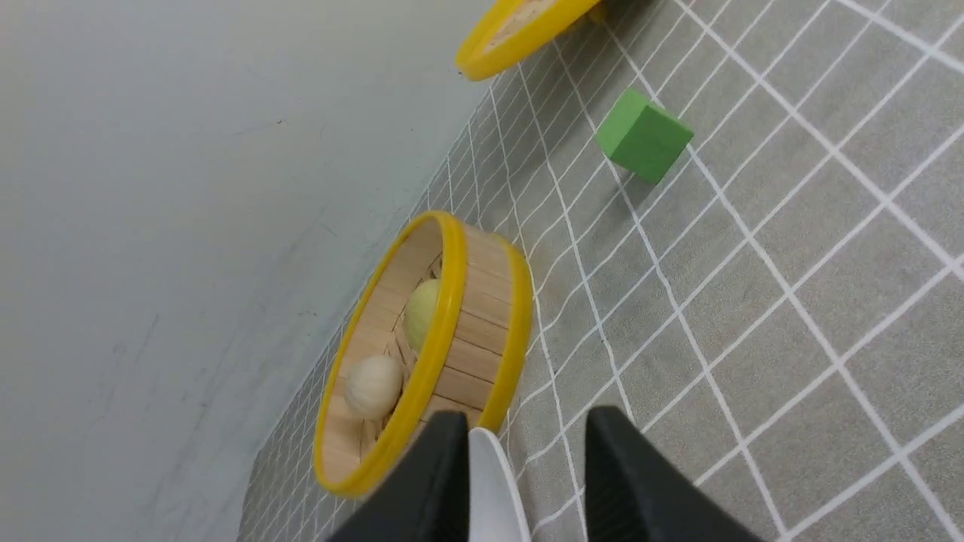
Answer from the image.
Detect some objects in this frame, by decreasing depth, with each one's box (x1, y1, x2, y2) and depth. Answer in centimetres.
beige round object: [345, 355, 404, 420]; 54.8 cm
pale green round object: [403, 279, 441, 353]; 48.3 cm
yellow-rimmed wooden basket: [313, 212, 532, 497]; 44.0 cm
white plastic object: [468, 428, 530, 542]; 39.3 cm
green block: [596, 88, 694, 184]; 37.9 cm

